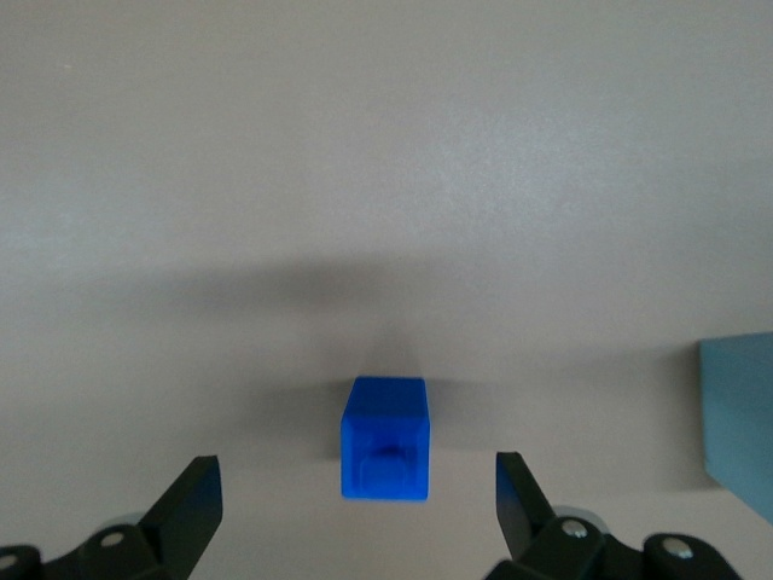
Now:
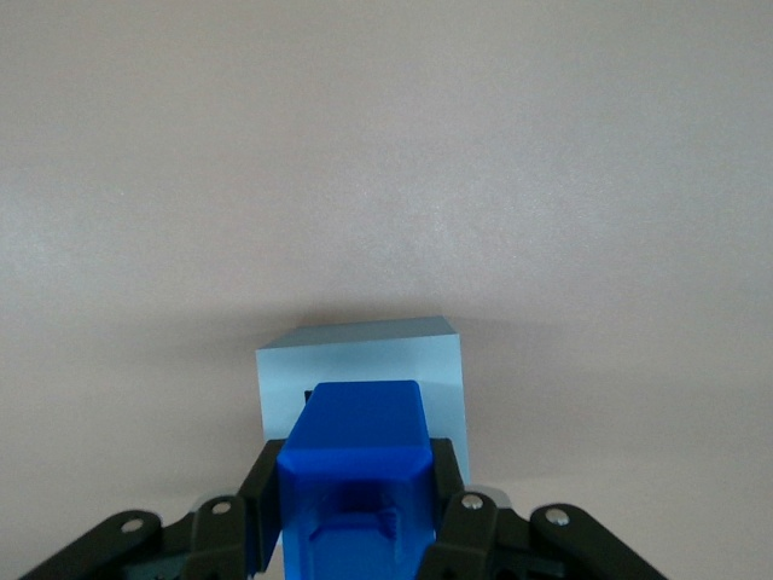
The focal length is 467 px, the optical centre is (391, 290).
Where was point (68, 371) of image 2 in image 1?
[474, 394]
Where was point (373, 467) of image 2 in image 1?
moved
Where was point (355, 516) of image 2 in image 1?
moved
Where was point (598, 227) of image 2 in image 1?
out of view
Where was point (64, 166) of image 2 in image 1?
[475, 197]
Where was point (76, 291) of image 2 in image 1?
[484, 318]
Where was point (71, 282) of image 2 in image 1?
[480, 309]
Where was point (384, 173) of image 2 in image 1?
out of view
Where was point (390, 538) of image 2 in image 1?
moved
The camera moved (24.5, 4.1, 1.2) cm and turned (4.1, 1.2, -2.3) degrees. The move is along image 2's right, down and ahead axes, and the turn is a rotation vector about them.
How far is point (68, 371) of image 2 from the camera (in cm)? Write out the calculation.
Match in image 1: (474, 394)
Lens distortion: small
With the camera's turn undone = (474, 394) rotated by (-4.1, -1.2, 2.3) degrees = (460, 432)
Disparity in x = 460 - 68 = 392 px
Pixels from centre = 460 - 391 = 69 px
Depth = (focal length × move right - pixels from centre × move ahead) / disparity = (467 × 24.5 - 69 × 1.2) / 392 = (11441.5 - 82.8) / 392 = 11358.7 / 392 = 29.0 cm
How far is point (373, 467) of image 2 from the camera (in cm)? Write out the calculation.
Match in image 1: it moved, so can't triangulate
Estimated depth ≈ 13.6 cm
